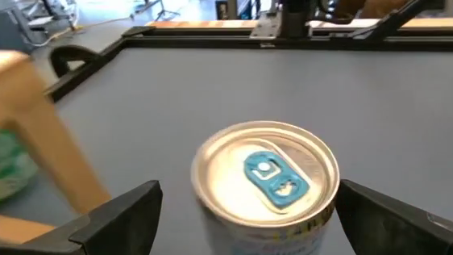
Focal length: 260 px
I need the offset from my fingertips to the silver-blue can at 265,174 along my own left/right, up/down and forward/back axes. Report lengths in cm. Return JSON. Positive means right and down and forward. Answer: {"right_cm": 0.6, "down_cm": -1.2, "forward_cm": -0.7}
State whether the green can at 0,168 appears left or right of the gripper. Return JSON. Answer: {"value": "left"}
What is the depth gap between the gripper fingertips and the green can at 0,168, along the approach direction only? Report lengths in cm. Return JSON. Answer: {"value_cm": 12.3}
